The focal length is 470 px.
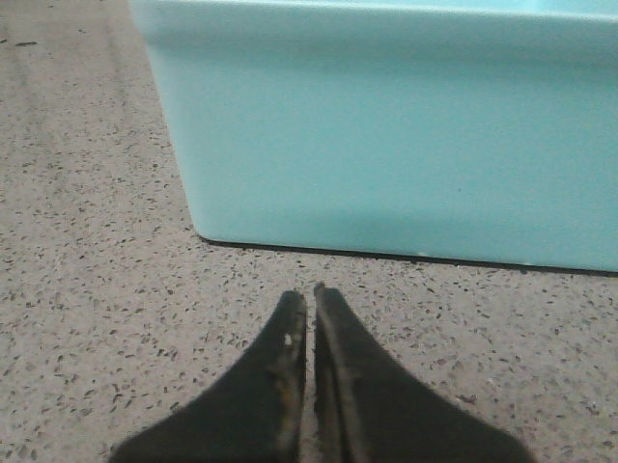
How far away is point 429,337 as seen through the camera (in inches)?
6.79

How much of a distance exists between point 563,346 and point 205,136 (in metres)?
0.149

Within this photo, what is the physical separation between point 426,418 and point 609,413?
12.6 centimetres

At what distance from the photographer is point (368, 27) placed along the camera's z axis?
145 millimetres

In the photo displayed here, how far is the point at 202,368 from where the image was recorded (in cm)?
16.0

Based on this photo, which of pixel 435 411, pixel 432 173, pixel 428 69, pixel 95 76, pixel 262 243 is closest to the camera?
pixel 435 411

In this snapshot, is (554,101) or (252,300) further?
(252,300)

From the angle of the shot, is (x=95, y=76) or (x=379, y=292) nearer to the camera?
(x=379, y=292)

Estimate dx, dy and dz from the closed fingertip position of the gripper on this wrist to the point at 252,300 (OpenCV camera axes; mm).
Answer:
(-22, 1, 69)

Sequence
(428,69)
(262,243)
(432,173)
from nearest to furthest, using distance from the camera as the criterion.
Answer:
(428,69) < (432,173) < (262,243)

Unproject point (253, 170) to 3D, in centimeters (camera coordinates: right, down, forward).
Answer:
(-2.1, -1.6, 18.1)

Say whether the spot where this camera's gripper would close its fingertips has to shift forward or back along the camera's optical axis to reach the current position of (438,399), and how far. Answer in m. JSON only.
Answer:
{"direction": "back", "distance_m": 0.050}

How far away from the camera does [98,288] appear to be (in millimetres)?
189

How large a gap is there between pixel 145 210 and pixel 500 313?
16.6cm

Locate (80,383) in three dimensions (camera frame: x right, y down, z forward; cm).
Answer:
(-7.3, 5.5, 15.4)

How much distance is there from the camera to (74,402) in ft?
0.488

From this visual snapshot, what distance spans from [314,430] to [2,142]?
258mm

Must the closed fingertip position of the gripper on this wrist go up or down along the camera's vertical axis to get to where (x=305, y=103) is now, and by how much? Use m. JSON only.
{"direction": "up", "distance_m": 0.070}

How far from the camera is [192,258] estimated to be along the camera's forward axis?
204 millimetres

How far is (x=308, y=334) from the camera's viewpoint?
0.098 m

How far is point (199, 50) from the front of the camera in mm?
156

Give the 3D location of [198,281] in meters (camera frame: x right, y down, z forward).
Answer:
(-0.045, 0.028, 0.193)

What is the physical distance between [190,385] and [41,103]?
0.884ft

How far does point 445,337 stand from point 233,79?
118mm

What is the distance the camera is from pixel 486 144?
6.51 inches

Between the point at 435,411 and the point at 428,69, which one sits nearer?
the point at 435,411

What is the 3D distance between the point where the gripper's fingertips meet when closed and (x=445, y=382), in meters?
0.066
